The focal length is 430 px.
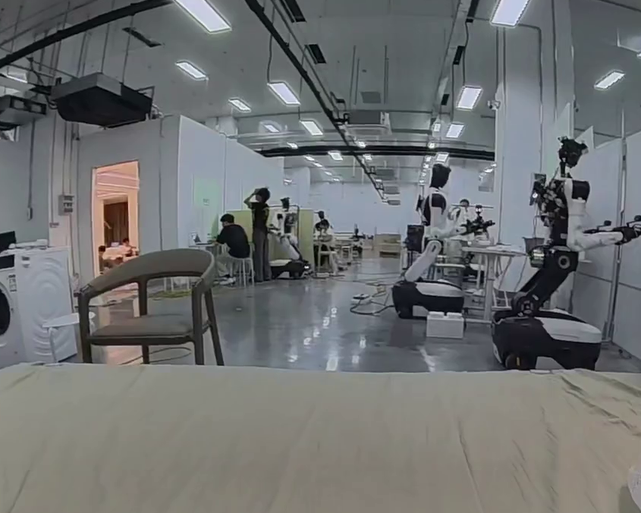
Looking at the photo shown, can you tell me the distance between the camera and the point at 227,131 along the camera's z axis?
8.30m

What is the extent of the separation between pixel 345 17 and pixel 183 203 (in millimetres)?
4089

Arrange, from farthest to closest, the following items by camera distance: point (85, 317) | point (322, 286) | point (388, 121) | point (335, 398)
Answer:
point (388, 121), point (322, 286), point (85, 317), point (335, 398)

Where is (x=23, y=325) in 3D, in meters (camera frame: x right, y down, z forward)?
(-2.027, 0.320, 2.507)

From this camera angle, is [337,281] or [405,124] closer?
[337,281]

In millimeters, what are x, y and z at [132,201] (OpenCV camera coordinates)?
(-3355, -1120, 7433)

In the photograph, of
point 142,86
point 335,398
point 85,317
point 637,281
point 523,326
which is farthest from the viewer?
point 142,86

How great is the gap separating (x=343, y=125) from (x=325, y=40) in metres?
1.67

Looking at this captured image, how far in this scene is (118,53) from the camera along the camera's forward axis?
6744mm

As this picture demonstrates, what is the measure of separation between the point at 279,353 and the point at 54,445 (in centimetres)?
257.8

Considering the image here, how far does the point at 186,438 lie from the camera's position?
2.165 ft

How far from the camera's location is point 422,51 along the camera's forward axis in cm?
732.3

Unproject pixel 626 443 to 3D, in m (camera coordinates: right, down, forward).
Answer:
(0.515, 0.289, 0.547)

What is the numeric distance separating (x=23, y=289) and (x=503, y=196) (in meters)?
5.62

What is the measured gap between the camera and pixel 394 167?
7775 millimetres

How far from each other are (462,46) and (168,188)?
527.0 centimetres

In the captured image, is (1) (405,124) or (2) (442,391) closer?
(2) (442,391)

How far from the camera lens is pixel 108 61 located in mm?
6676

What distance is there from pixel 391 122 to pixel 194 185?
12.362 feet

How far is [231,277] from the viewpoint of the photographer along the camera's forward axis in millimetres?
7105

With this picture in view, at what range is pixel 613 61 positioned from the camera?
605.7cm

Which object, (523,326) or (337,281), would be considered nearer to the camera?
(523,326)

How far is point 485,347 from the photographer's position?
9.916ft
